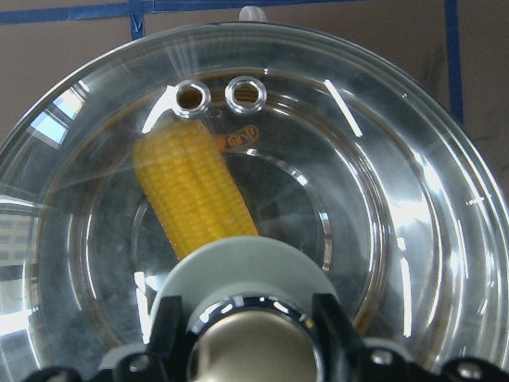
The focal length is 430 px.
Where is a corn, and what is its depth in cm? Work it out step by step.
Location: (190, 189)
Opposite edges: (152, 206), (227, 170)
Size in pixels = √((227 − 152)² + (206 − 170)²) = 83 px
Real size ≈ 4.8 cm
Distance from the camera = focal length × real size / size in pixels = 430 × 4.8 / 83 = 24.9 cm
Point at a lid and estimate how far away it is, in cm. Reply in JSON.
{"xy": [353, 171], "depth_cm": 25.1}
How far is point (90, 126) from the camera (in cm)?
22.4
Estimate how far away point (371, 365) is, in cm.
10.7
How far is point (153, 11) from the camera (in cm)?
31.9
